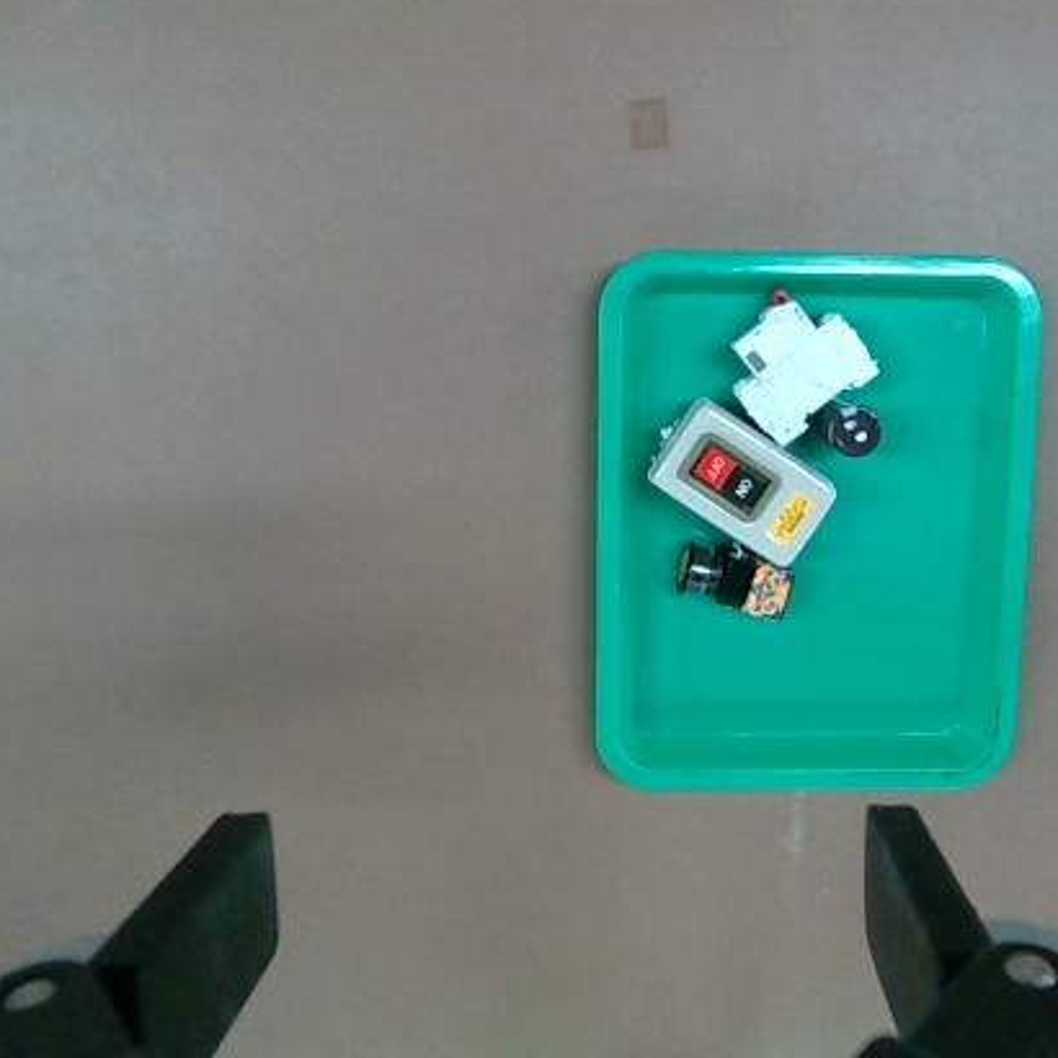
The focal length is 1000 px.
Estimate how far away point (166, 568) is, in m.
0.62
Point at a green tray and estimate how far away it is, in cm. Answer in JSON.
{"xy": [656, 698], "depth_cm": 63.9}
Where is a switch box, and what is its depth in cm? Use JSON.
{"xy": [741, 481], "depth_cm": 56.9}
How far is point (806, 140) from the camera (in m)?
0.60
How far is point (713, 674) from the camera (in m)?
0.64
